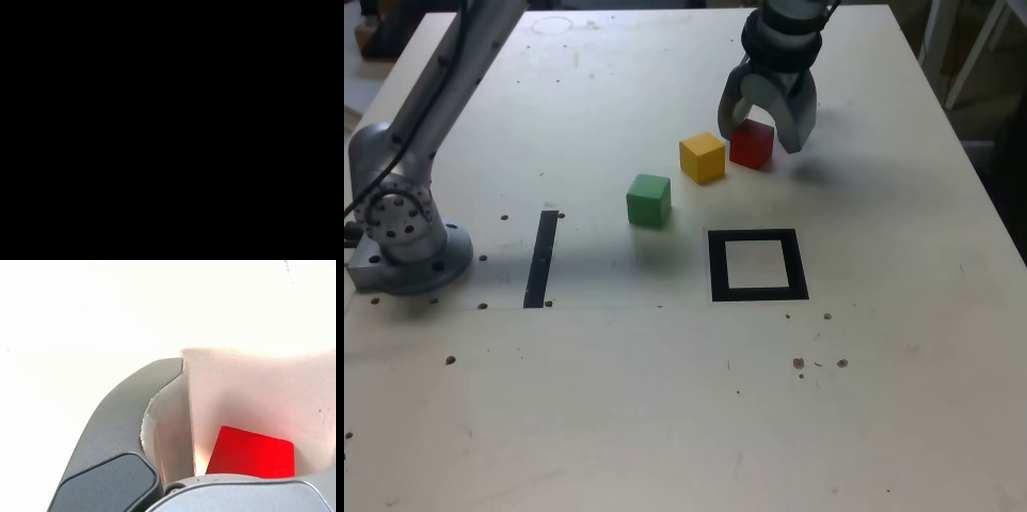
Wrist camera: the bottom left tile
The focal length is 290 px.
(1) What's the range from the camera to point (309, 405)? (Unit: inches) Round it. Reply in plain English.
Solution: The camera sees point (309, 405) at a depth of 5 inches.
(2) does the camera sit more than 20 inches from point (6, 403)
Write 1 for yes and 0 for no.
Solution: 0
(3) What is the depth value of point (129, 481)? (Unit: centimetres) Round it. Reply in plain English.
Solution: From the lens, point (129, 481) is about 6 centimetres away.
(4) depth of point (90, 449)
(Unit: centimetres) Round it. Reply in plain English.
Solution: In camera coordinates, point (90, 449) has a depth of 7 centimetres.
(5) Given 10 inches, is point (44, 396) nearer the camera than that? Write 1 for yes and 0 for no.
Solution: 1
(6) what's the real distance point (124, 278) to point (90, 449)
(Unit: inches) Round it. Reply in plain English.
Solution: The distance of point (124, 278) from point (90, 449) is about 4 inches.
